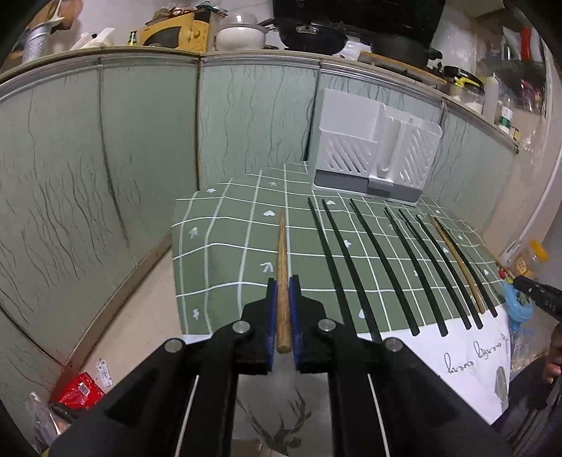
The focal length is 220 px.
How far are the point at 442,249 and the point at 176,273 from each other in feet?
1.33

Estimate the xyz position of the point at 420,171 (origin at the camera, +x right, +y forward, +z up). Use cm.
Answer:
(27.3, 34.8, 12.0)

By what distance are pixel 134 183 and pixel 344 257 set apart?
24.25 inches

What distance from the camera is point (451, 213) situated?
0.42 m

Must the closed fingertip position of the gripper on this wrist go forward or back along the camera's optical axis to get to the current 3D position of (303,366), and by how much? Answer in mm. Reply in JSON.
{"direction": "back", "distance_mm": 70}

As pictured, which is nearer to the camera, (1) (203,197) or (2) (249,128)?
(1) (203,197)

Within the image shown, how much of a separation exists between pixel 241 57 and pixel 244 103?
181 mm

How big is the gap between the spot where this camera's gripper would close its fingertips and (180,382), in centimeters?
8.7

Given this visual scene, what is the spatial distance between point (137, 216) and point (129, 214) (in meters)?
0.04

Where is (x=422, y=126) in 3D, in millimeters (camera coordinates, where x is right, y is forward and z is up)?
(308, 355, 233)

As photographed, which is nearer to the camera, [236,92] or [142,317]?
[142,317]

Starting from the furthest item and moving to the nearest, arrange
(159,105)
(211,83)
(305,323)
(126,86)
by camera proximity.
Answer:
1. (211,83)
2. (159,105)
3. (126,86)
4. (305,323)

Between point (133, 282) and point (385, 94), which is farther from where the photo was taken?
point (133, 282)

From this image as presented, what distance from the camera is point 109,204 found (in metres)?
0.45

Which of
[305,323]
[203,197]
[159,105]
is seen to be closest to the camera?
[305,323]

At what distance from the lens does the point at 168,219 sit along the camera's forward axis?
764 millimetres

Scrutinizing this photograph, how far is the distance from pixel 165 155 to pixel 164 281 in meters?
0.46

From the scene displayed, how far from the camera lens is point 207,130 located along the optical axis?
0.76m

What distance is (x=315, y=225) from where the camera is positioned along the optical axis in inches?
11.45

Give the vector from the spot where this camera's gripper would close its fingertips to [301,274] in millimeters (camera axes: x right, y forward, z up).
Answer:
(21, 89, -8)

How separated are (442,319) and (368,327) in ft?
0.34

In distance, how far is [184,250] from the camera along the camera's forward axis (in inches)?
9.97

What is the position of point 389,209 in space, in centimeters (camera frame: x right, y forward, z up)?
(20.2, 36.4, 4.4)

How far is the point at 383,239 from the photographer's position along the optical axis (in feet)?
0.93

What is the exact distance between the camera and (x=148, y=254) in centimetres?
68.0

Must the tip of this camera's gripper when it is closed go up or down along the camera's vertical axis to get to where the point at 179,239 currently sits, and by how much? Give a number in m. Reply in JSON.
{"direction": "up", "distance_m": 0.026}

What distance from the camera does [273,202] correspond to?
1.071 ft
